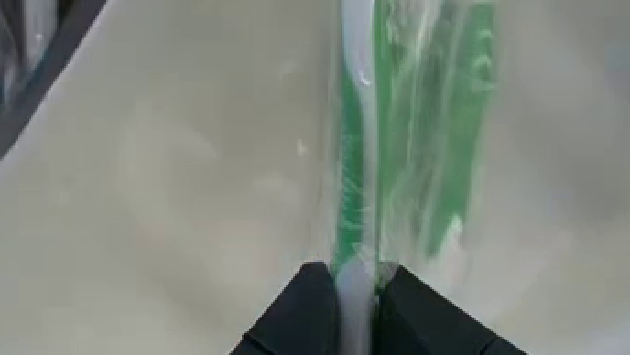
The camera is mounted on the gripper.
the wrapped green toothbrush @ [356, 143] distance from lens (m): 0.109
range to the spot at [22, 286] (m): 0.169
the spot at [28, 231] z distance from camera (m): 0.168
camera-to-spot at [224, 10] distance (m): 0.159
